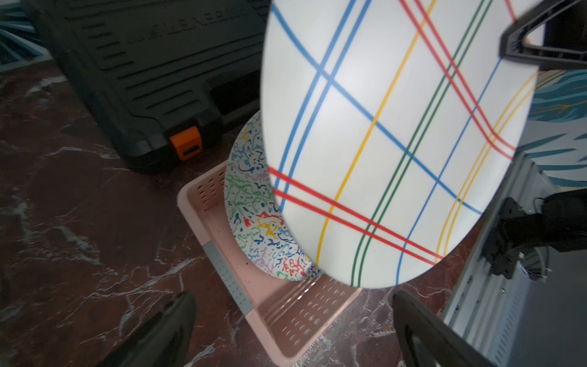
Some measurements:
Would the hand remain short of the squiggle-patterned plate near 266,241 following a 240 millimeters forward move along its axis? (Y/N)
N
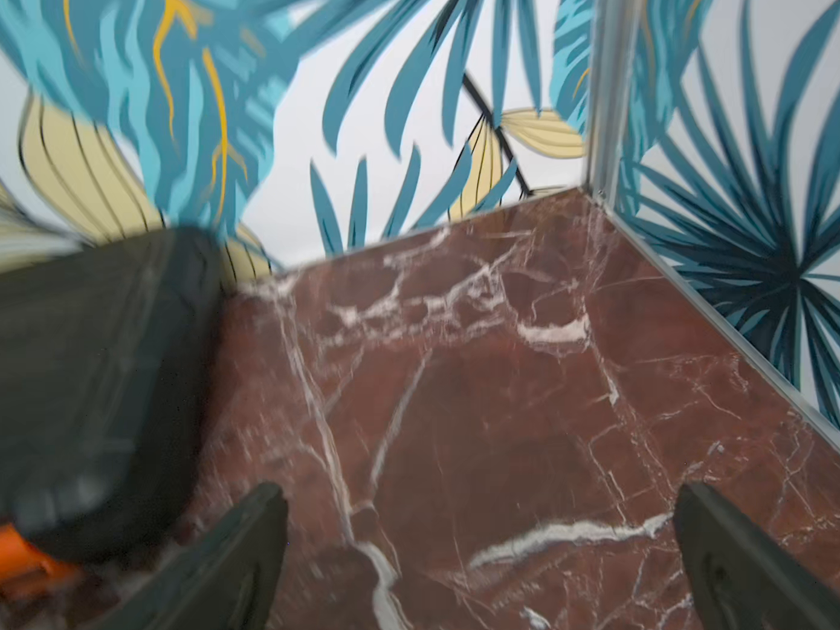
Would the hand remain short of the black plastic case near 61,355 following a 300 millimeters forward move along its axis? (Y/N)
N
